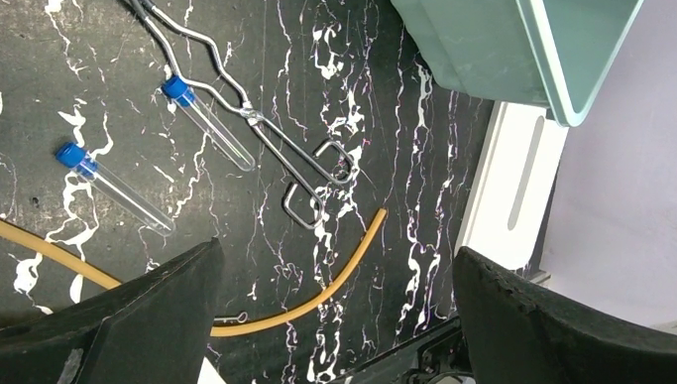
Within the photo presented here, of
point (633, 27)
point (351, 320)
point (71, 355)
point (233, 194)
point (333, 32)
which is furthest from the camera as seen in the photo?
point (633, 27)

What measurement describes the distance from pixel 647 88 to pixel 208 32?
672 mm

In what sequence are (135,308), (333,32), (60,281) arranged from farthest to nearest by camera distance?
(333,32) → (60,281) → (135,308)

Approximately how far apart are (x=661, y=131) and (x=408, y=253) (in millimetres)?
467

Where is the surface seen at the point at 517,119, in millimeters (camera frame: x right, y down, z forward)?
(238, -96, 567)

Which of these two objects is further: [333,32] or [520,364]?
[333,32]

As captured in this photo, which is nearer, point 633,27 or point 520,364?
point 520,364

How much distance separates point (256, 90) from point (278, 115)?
2.7 cm

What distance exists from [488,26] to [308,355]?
0.333 m

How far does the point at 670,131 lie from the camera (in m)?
0.635

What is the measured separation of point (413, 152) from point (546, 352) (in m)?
0.386

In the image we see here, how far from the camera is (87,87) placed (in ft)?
0.807

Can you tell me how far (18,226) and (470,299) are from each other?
24.6 centimetres

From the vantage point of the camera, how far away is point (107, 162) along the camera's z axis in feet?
0.859

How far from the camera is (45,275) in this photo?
252 millimetres

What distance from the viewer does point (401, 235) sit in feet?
1.569

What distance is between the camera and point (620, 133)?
68.3 centimetres

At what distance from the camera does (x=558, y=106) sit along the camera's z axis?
33.6 centimetres

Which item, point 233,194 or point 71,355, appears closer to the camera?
point 71,355

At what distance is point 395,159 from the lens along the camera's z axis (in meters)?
0.442

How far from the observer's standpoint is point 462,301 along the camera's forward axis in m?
0.135

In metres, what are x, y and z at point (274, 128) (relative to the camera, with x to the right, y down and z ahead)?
(-0.049, -0.049, 0.331)

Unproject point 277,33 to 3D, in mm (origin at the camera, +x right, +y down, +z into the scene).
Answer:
(-46, -118, 319)
